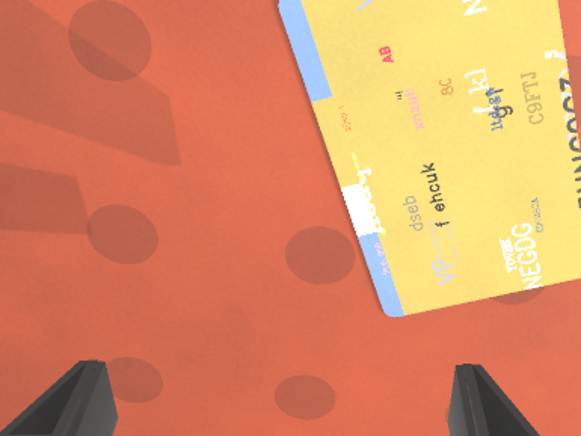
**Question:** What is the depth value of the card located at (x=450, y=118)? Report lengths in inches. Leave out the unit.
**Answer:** 5.8

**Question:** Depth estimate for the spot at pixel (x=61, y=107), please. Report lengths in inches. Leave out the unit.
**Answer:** 6.2

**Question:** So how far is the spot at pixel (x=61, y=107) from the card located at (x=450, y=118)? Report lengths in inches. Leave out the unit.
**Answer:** 3.4

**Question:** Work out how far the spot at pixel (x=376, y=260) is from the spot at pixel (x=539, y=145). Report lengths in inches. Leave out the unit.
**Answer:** 1.9

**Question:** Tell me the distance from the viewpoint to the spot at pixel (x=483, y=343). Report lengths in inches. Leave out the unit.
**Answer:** 7.1

